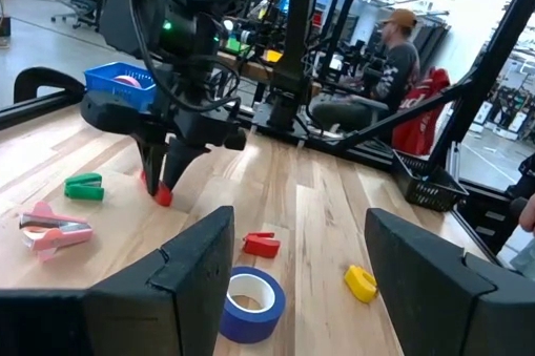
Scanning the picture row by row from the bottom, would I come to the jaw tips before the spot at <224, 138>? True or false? True.
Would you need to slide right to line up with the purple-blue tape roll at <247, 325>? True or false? False.
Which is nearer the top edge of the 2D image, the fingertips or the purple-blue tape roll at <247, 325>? The fingertips.
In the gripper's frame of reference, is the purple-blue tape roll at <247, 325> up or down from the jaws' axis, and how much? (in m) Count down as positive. 0.155
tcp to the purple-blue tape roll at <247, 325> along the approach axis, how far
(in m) 0.118
